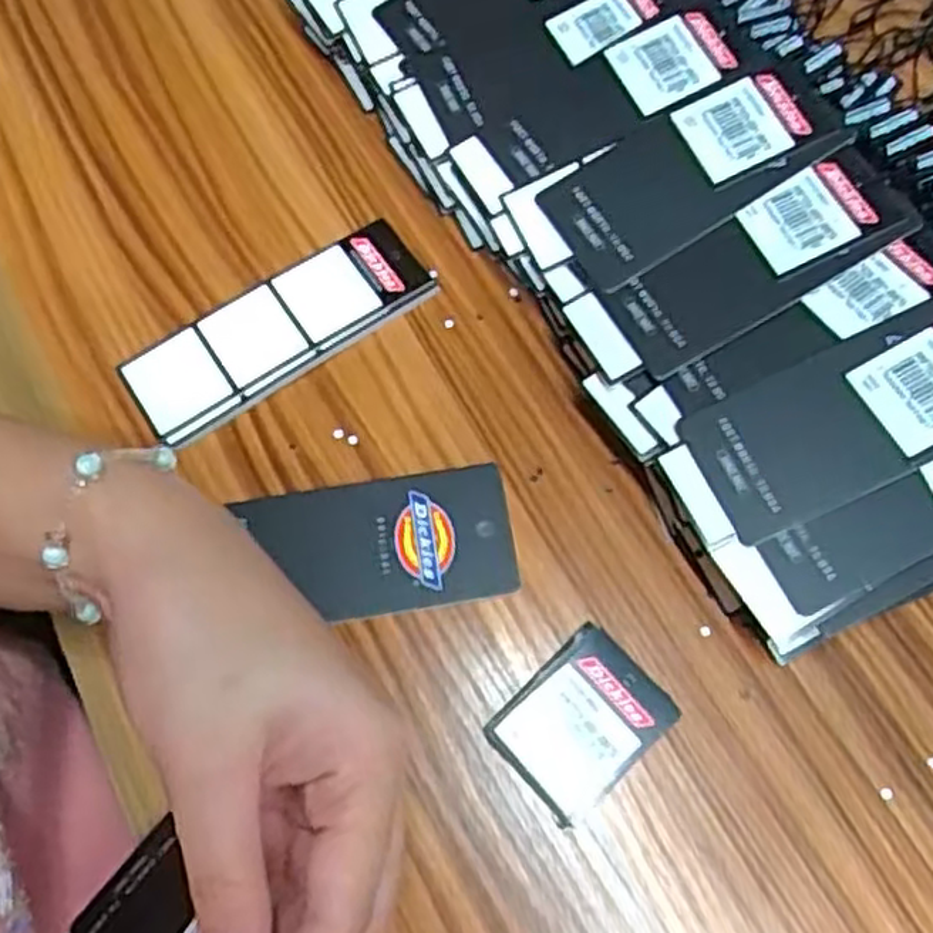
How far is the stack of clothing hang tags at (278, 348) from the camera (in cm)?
36.3
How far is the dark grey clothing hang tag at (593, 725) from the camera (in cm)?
30.3
